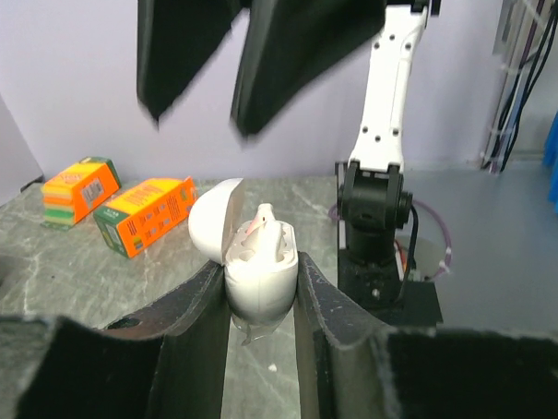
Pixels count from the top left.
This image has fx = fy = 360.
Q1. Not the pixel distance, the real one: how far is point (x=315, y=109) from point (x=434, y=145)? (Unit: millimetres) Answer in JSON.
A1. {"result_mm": 251}

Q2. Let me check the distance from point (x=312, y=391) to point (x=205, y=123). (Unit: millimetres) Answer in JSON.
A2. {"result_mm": 733}

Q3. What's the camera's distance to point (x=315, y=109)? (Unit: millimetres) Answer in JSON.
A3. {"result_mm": 710}

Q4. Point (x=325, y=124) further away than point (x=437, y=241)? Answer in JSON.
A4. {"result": true}

